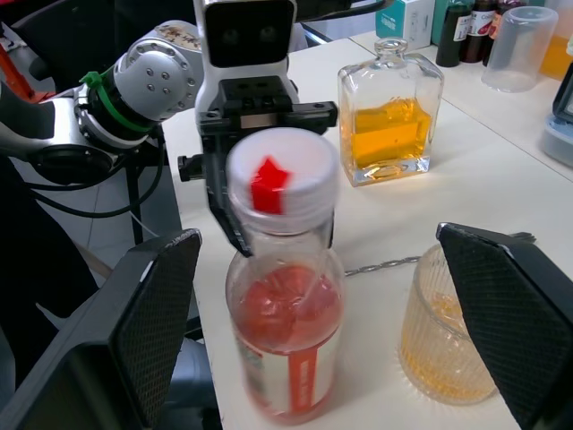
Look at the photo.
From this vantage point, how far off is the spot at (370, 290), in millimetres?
297 mm
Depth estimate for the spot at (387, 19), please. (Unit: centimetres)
61.7 cm
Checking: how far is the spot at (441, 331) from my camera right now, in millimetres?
180 mm
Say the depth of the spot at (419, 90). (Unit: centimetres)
33.5 cm
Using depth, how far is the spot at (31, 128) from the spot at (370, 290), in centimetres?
31.1 cm
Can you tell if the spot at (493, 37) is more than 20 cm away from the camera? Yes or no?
Yes
